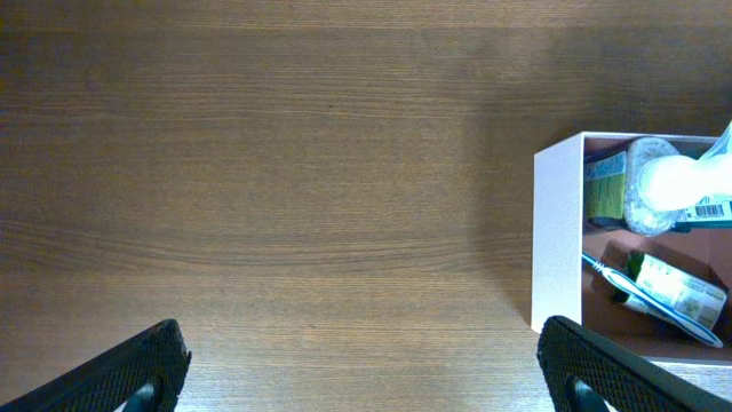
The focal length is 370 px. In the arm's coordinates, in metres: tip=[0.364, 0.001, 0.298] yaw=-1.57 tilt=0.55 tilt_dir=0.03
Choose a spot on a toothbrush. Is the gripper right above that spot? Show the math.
Toothbrush: at (613, 276)
Spot straight below the gripper: (373, 265)
Error right in the picture ≈ 0.244 m
Error up in the picture ≈ -0.007 m
Picture right, in the arm's axes = (cos(yaw), sin(yaw)) = (cos(-1.57), sin(-1.57)) = (0.001, -1.000)
Picture up, in the arm's axes = (-sin(yaw), cos(yaw)) = (1.000, 0.001)
Move = error right × picture right + error up × picture up = 0.244 × (0.001, -1.000) + (-0.007) × (1.000, 0.001) = (-0.007, -0.244) m
New position = tip + move = (0.364, 0.001) + (-0.007, -0.244) = (0.357, -0.243) m
Distance to move = √((-0.007)² + (-0.244)²) = 0.244 m
Lined up (within 0.02 m)? 0.244 ≥ 0.02, so no
